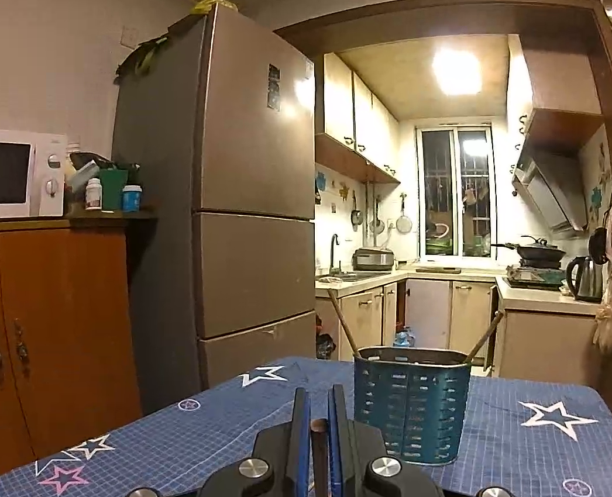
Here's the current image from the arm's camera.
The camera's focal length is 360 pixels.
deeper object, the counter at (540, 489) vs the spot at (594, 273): spot at (594, 273)
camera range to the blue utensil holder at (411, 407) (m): 0.394
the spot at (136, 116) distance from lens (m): 1.188
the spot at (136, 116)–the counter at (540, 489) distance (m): 1.503
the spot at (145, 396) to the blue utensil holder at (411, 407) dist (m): 1.081
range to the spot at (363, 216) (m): 3.534
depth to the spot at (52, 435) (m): 0.710
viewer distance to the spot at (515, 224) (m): 2.970
